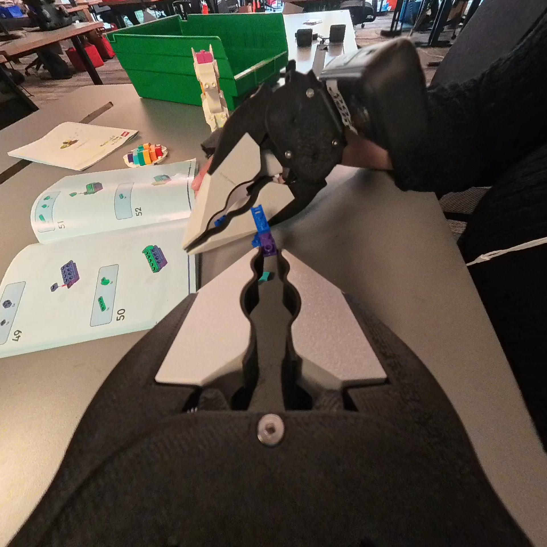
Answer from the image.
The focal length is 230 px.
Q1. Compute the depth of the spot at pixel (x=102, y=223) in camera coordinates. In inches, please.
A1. About 9.8 in.

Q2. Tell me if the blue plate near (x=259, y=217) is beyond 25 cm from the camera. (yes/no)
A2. No.

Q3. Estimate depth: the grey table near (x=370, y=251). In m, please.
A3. The grey table near (x=370, y=251) sits about 0.215 m away.

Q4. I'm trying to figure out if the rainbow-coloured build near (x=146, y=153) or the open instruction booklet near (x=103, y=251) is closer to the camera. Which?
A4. The open instruction booklet is closer.

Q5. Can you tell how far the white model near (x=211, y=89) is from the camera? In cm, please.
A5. Approximately 26.1 cm.

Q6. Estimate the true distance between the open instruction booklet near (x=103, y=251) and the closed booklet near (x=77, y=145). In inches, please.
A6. 12.2 in or so.

